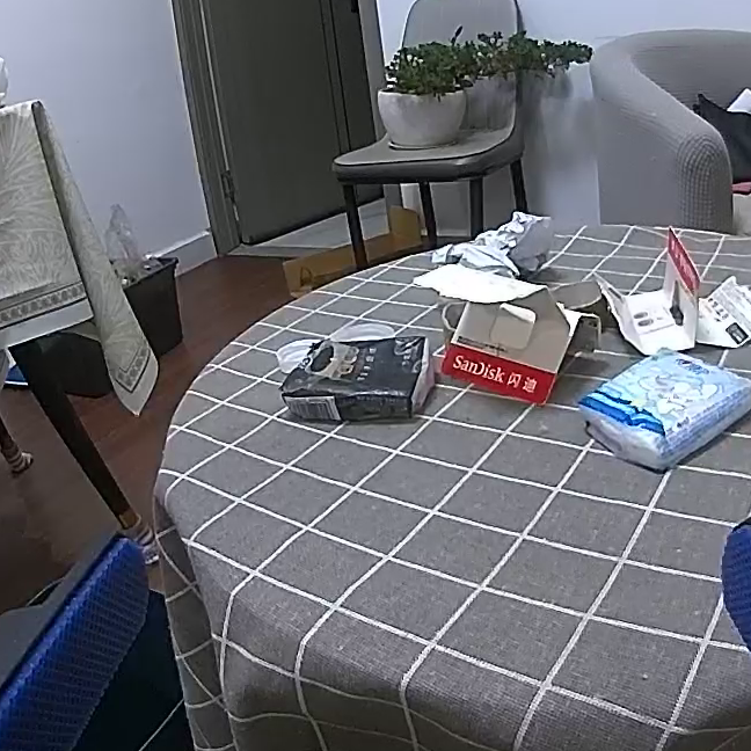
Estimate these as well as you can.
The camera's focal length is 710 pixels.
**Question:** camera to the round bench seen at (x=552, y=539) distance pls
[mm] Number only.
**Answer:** 262

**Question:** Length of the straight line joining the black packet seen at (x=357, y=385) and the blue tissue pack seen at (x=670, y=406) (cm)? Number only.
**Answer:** 15.7

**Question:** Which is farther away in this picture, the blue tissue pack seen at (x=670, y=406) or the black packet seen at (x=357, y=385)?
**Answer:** black packet

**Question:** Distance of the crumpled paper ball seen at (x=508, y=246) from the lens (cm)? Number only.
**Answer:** 49.5

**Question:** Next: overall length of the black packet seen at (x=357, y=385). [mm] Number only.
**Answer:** 80

